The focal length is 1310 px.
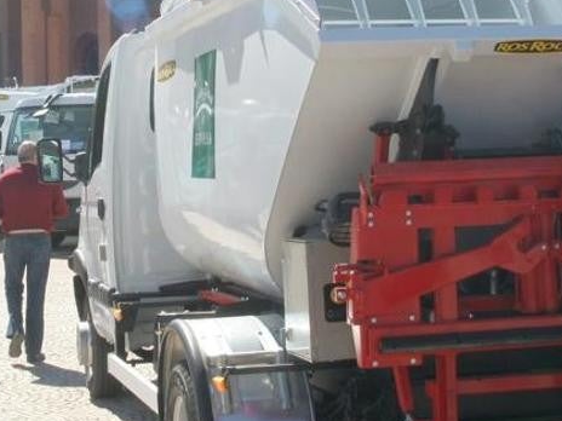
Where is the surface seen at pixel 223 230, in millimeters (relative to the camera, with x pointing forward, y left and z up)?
(6381, 279, -97)

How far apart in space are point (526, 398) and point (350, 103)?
1498 mm

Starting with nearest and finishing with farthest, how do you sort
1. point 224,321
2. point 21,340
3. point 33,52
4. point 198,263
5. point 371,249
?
point 371,249 → point 224,321 → point 198,263 → point 21,340 → point 33,52

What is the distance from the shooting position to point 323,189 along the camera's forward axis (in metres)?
5.52

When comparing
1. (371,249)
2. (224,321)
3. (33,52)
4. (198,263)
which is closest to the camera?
(371,249)

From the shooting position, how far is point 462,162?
17.0ft

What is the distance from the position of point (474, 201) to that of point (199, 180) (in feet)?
6.02

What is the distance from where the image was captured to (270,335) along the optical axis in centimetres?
589

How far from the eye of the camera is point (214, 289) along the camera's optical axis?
759 centimetres

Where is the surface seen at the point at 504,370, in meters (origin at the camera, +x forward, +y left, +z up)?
(5.65, -0.92, -0.66)

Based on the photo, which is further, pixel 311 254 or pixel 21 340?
pixel 21 340

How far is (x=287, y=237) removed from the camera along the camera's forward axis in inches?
223

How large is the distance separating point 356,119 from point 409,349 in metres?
0.94

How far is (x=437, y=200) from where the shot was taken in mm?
5166

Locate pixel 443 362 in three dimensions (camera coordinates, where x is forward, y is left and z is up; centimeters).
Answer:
(526, -63, -59)

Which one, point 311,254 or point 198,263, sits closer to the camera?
point 311,254

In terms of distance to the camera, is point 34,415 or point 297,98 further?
point 34,415

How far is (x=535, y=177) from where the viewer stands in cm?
530

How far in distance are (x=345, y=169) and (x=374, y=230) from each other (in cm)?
50

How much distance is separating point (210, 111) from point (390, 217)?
1596 mm

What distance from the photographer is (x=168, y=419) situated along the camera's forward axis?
6.31 meters

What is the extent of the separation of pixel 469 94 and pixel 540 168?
0.47 metres

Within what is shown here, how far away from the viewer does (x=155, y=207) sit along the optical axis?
8342mm
